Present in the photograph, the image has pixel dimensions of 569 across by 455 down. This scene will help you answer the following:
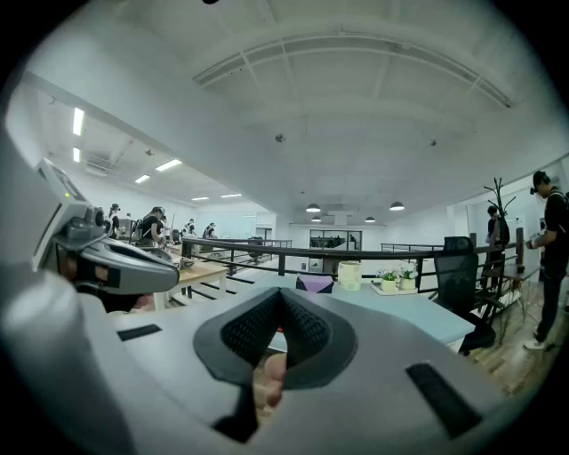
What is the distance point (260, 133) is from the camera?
278.6 cm

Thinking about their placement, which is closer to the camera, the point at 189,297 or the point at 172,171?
the point at 189,297

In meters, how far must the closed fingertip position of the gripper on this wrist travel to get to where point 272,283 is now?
0.951

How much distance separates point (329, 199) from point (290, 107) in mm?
4463

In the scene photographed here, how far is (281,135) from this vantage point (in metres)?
2.131

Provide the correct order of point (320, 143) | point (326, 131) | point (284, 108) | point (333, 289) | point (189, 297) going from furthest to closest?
point (320, 143)
point (326, 131)
point (284, 108)
point (189, 297)
point (333, 289)

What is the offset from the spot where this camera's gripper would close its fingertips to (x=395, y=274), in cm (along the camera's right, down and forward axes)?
(75.4, 28.8, 59.7)

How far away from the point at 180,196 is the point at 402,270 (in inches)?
309.22

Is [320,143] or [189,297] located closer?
[189,297]

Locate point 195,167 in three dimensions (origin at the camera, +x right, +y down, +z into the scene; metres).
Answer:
(-1.385, -0.877, 1.806)

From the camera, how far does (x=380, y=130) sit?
2.232 m

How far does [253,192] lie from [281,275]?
2.620 meters

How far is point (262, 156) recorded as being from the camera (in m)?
3.387

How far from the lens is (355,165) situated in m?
3.587

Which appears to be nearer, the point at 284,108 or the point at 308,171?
the point at 284,108

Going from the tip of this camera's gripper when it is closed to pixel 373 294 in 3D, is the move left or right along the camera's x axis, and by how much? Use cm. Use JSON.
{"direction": "right", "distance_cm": 60.9}

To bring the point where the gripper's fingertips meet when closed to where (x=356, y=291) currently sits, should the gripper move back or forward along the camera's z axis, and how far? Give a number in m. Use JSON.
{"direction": "forward", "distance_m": 0.694}

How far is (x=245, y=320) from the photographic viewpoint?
0.210ft

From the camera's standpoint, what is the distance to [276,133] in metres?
2.799

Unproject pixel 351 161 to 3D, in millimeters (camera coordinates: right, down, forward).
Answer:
(1996, -1793, 3437)

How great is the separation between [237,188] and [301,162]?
2.100 meters

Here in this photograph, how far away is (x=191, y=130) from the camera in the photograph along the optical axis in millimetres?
1486

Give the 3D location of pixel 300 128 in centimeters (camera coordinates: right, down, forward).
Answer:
(40.4, -211.4, 261.3)

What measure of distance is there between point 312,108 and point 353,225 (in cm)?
555.9

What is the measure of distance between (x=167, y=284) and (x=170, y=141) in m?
2.056

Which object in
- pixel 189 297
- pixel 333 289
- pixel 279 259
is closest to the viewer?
pixel 333 289

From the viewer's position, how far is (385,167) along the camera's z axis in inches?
130.59
